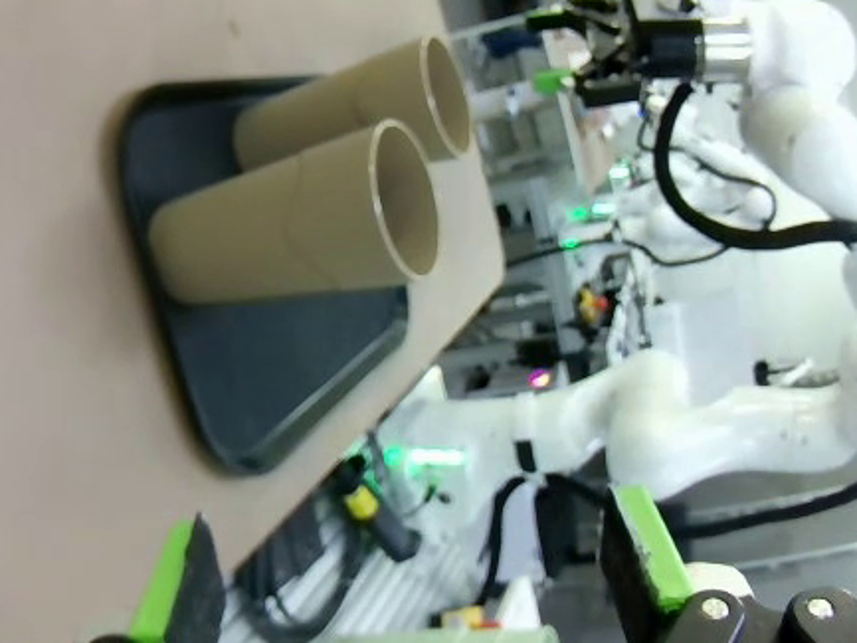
Q1. From the image, estimate how long the cup at (341, 214) really is.
A1. 16.8 centimetres.

Q2. Give your best guess for how wide the cup at (341, 214) is.
A2. 7.3 centimetres.

Q3. Between the black tray at (262, 367) and the cup at (341, 214), what's closest to the camera?
A3. The cup.

